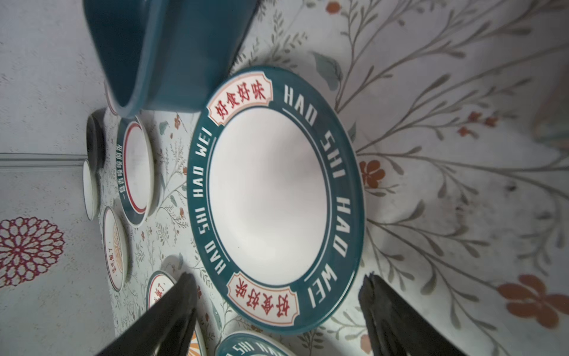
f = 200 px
After a horizontal flip of this frame, like a selfie preview, where would the teal plastic bin at [172, 46] appear: left or right?
Answer: right
Suppose the teal plastic bin at [172, 46] gets bumped leftward in the photo. Does that move it toward the centre?
Answer: no
